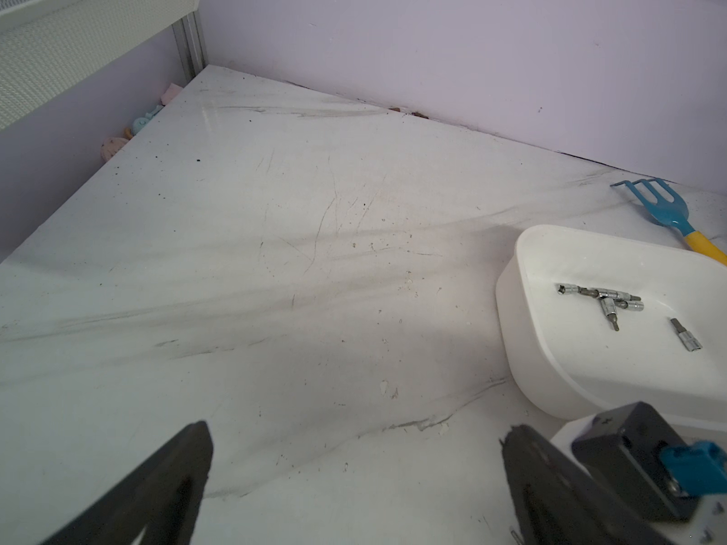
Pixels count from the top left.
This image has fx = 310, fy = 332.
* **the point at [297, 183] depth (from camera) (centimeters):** 37
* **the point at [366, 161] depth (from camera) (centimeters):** 42
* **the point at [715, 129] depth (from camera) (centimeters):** 44
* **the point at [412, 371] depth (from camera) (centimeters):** 27
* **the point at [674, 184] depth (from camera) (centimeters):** 51
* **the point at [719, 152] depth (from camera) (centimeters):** 46
